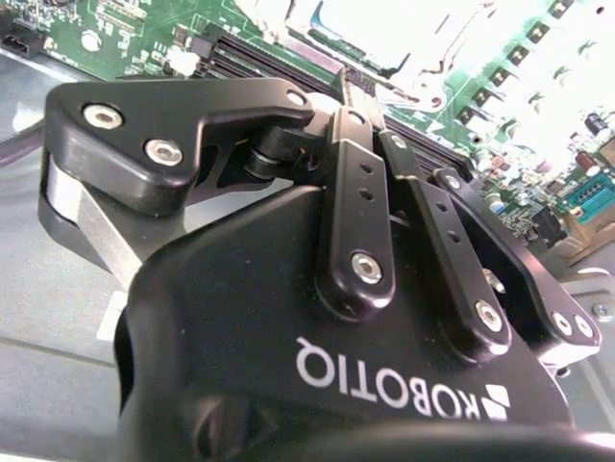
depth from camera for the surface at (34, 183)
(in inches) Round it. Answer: 5 in.
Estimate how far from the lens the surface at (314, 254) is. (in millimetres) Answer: Around 70 mm.
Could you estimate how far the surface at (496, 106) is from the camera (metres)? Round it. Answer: Approximately 0.17 m.
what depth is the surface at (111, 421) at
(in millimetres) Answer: Roughly 94 mm.
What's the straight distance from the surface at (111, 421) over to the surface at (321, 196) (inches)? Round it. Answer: approx 3 in
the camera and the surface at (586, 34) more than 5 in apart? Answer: yes
